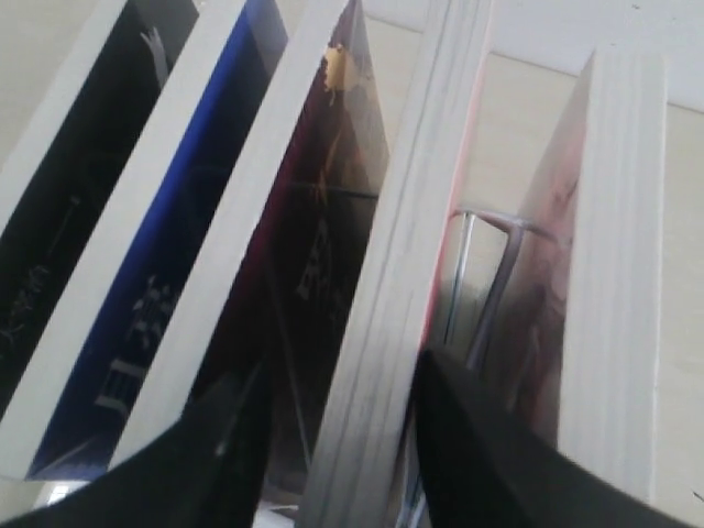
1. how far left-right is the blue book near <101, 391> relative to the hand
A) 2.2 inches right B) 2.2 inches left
B)
